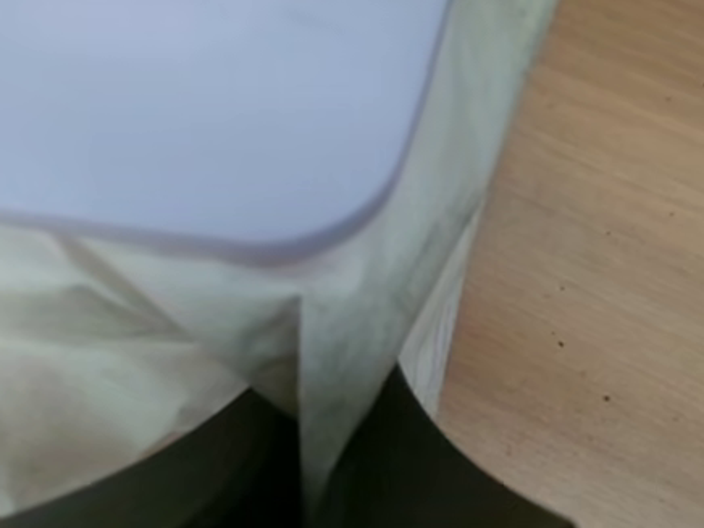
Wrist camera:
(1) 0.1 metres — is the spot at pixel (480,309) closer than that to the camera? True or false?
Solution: false
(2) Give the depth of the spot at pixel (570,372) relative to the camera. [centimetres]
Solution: around 15 centimetres
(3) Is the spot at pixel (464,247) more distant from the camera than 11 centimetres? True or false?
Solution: true
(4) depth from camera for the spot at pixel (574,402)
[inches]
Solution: around 6 inches
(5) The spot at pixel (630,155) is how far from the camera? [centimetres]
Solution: around 18 centimetres
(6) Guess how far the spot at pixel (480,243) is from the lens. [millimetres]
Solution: around 164 millimetres
